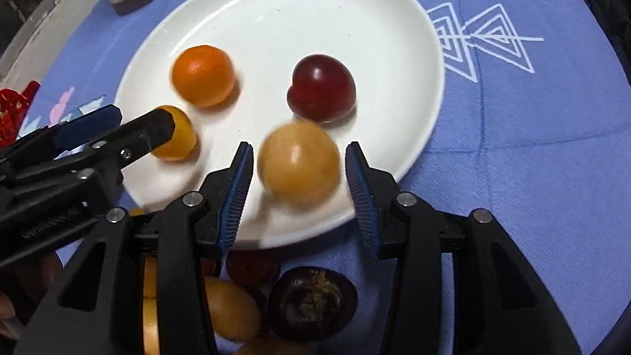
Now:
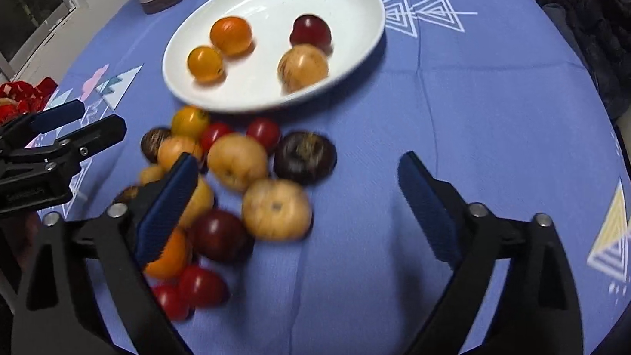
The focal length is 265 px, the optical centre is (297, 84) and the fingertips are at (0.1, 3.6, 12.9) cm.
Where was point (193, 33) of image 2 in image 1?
[158, 57]
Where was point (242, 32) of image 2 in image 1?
[218, 74]
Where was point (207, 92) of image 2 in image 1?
[176, 176]
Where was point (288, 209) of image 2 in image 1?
out of view
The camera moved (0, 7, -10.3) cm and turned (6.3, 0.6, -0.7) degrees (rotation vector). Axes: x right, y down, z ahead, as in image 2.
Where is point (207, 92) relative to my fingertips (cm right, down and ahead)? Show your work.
Match in image 1: (176, 176)
Lens distortion: noticeable, but triangulation still works here
With the camera's turn undone = (176, 176) rotated by (-6.3, -0.6, 0.7) degrees = (166, 209)
Disparity in y = 209 - 92 = 117 px
Pixels from centre = 209 - 84 = 125 px
Depth = (focal length · move down - pixels from centre · move ahead) / disparity = (265 · 7 - 125 · (-10.3)) / 117 = (1855 - (-1287.5)) / 117 = 3142.5 / 117 = 26.9 cm
Right of the camera ≈ -9.5 cm
Down from the camera ≈ 0.9 cm
Offset = (right, down, depth) - fingertips = (-9.5, 0.9, 26.9) - (0.1, 3.6, 12.9) = (-9.6, -2.7, 14.0) cm
Between the fingers? no
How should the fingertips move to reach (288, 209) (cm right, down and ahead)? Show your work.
Match in image 1: out of view, so can't triangulate
Estimated depth ≈ 14.9 cm
Right of the camera ≈ -0.5 cm
Down from the camera ≈ 7.7 cm
Offset = (right, down, depth) - fingertips = (-0.5, 7.7, 14.9) - (0.1, 3.6, 12.9) = (-0.6, 4.1, 2.0) cm
Between the fingers? no
